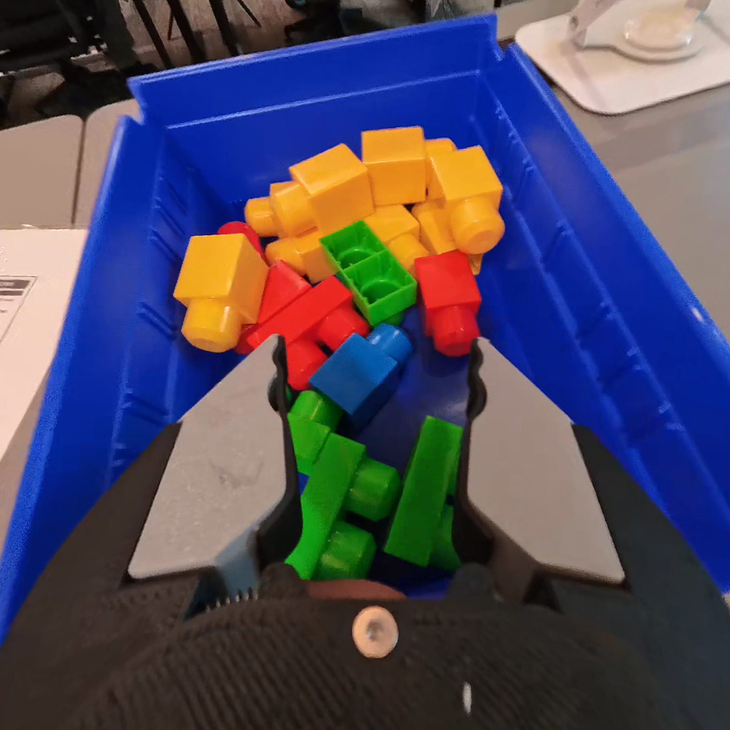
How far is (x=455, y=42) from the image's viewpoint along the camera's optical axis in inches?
8.69

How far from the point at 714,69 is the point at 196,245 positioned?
467mm

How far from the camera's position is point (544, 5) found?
41.4 centimetres

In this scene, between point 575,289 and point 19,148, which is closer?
point 575,289

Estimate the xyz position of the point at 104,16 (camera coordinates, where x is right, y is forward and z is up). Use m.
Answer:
(-1.011, 1.535, 1.360)

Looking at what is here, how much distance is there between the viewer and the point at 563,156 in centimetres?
16.6

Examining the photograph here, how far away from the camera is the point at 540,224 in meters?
0.189

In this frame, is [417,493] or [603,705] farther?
[417,493]

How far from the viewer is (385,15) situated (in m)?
2.040

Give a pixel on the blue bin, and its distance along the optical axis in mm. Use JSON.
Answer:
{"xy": [561, 234], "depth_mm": 171}

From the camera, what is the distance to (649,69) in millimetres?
337

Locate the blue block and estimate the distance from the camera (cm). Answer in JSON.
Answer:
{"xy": [358, 376], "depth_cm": 19.4}

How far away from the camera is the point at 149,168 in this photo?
21.4 centimetres

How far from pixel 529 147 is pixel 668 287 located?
4.37 inches

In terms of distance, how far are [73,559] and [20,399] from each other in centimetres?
25.5

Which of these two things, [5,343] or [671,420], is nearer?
[671,420]

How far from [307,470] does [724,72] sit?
48.7 cm

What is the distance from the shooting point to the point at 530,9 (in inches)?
16.31

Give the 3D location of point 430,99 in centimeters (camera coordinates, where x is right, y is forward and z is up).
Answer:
(4.4, 24.3, 17.1)
